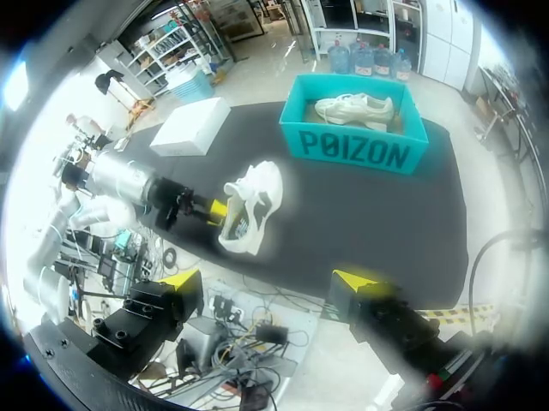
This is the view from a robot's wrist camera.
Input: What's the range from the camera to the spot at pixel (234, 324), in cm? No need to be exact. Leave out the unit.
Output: 102
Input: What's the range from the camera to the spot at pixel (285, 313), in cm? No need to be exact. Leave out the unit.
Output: 98
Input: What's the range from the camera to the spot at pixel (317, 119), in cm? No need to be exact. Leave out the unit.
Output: 59
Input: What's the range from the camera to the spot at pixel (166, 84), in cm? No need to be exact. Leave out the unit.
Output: 356
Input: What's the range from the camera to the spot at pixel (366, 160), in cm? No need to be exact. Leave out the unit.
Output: 46
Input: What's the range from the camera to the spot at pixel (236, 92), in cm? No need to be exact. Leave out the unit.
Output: 223
